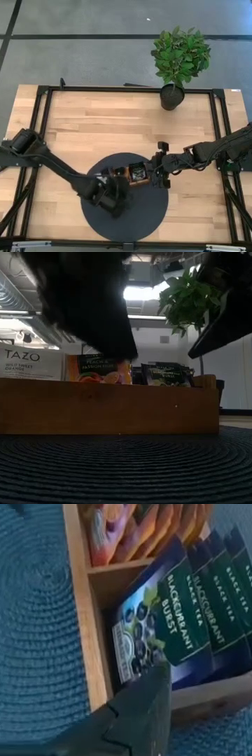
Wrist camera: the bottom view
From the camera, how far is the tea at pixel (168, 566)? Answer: Roughly 0.158 m from the viewpoint.
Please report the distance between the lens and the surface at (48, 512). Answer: Looks like 0.266 m.
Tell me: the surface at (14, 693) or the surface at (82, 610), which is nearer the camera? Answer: The closer one is the surface at (82, 610).
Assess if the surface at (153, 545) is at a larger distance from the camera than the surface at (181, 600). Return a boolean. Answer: true
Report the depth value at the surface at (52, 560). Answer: Roughly 0.249 m from the viewpoint.
